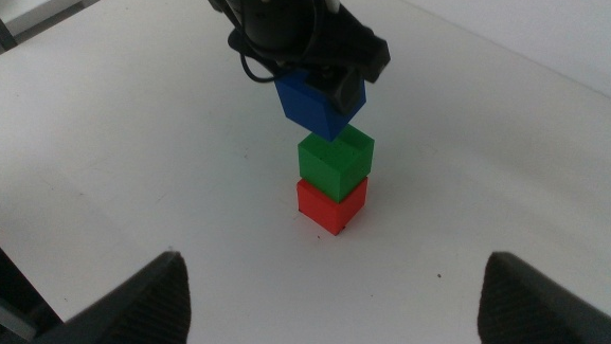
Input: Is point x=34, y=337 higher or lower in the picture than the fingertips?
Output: Lower
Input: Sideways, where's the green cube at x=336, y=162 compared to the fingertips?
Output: Right 1.7 cm
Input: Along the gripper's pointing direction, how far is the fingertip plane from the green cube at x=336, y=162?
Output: 27.8 cm
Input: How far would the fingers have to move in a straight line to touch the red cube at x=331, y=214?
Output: 33.3 cm
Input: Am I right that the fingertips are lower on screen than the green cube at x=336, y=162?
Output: Yes
